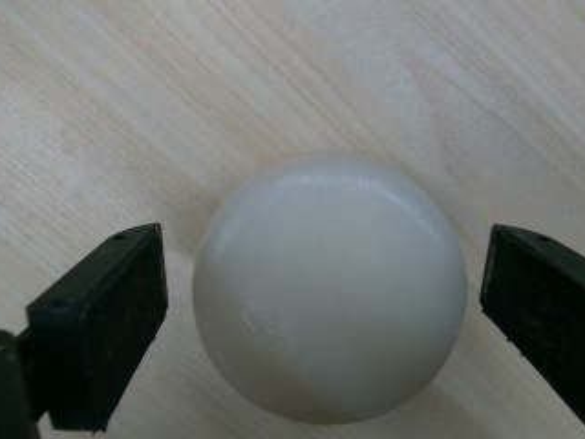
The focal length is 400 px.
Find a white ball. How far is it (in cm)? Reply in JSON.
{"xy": [329, 271], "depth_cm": 7.9}
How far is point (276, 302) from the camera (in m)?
0.080
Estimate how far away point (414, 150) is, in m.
0.123
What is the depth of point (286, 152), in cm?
12.2
